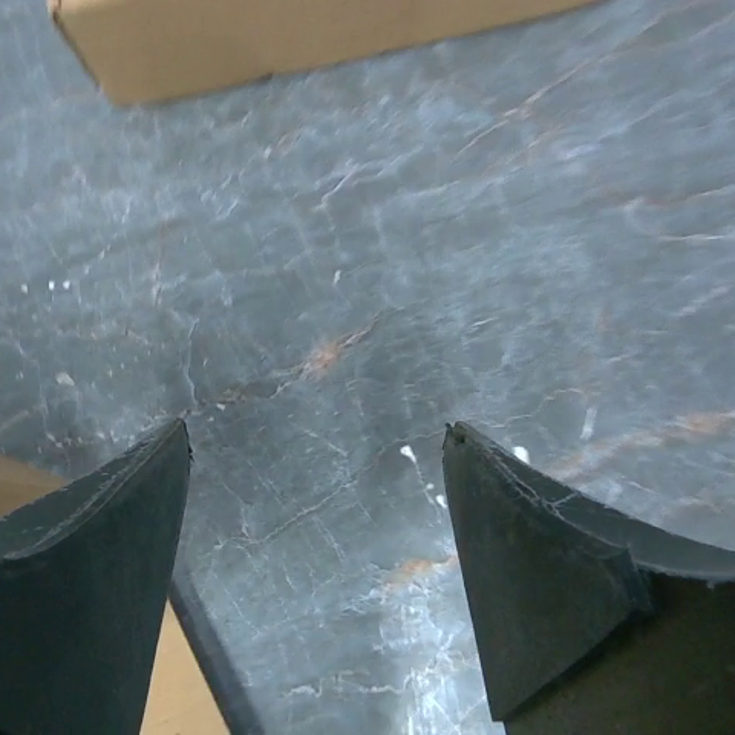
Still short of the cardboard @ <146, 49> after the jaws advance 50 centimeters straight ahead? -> nope
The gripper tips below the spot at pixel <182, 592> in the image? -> Nope.
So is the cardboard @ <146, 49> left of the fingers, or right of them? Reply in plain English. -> The cardboard @ <146, 49> is positioned to the gripper's left.
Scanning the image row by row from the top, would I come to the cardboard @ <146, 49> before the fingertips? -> Yep.
